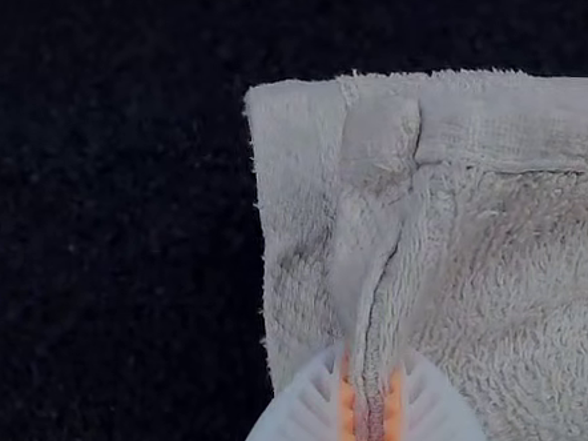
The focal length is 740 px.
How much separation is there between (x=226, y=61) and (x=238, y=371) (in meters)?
0.082

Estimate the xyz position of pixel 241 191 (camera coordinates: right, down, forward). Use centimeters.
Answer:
(-1.3, -0.7, 18.4)

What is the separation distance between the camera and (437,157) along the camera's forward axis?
0.458 feet

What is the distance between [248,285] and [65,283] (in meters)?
0.047

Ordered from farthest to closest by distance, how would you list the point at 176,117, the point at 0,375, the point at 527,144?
the point at 176,117 → the point at 0,375 → the point at 527,144

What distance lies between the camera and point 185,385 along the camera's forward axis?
16.9 centimetres

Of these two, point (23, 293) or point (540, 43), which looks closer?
point (23, 293)

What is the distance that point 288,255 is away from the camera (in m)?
0.151

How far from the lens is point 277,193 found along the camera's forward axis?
153 mm

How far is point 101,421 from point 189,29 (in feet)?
0.352

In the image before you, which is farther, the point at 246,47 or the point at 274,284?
the point at 246,47

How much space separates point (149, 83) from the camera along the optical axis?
0.192 m

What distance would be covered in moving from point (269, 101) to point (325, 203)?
2.5 centimetres

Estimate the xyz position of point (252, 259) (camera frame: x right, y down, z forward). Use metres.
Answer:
(-0.010, 0.009, 0.179)

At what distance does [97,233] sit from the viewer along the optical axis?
7.06 inches

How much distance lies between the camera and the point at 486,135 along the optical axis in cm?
14.1

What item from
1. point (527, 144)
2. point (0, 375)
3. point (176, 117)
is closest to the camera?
point (527, 144)

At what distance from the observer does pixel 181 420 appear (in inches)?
6.56

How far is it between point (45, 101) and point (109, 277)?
54mm

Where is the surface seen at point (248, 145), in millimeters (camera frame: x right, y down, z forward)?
(-12, -19, 188)

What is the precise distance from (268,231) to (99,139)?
0.062 m

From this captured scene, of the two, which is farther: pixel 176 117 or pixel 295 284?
pixel 176 117

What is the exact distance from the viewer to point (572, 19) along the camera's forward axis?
0.669 ft
